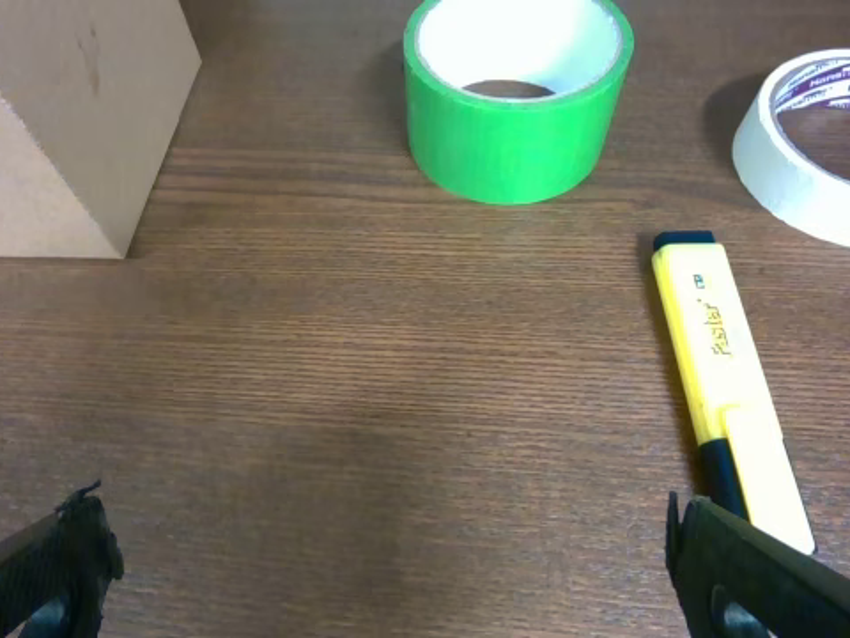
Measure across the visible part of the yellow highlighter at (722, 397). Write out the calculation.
True span ≈ 2.5 cm
Opposite edges: (688, 408), (765, 385)
Span in the image = √((765 - 688)² + (408 - 385)²) = 80 px
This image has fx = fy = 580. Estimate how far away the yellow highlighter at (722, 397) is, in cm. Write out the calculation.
Depth = focal length · true span / span in the image = 580 · 2.5 / 80 = 18.1 cm
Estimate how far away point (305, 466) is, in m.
0.19
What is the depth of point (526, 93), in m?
0.28
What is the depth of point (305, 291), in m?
0.23
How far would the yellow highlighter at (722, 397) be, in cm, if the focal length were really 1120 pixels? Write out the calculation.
Depth = focal length · true span / span in the image = 1120 · 2.5 / 80 = 35.0 cm
